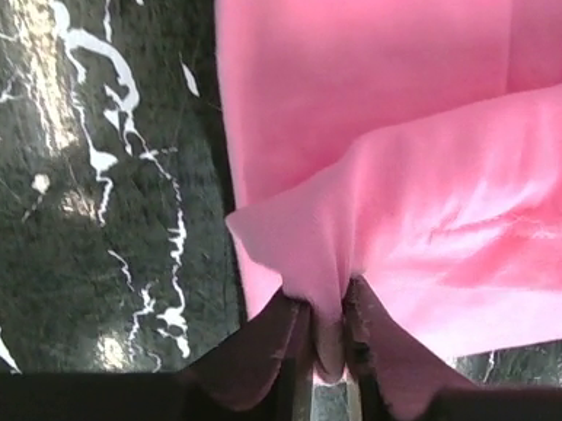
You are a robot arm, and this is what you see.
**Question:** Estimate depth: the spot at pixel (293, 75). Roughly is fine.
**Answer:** Around 17 centimeters.

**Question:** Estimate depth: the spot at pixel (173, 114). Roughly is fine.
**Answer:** Around 18 centimeters.

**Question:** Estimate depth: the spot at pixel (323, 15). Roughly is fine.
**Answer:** Around 17 centimeters.

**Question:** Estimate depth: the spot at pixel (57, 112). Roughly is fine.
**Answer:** Around 18 centimeters.

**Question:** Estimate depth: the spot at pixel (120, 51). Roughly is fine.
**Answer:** Around 17 centimeters.

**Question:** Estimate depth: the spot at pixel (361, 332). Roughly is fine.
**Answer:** Around 10 centimeters.

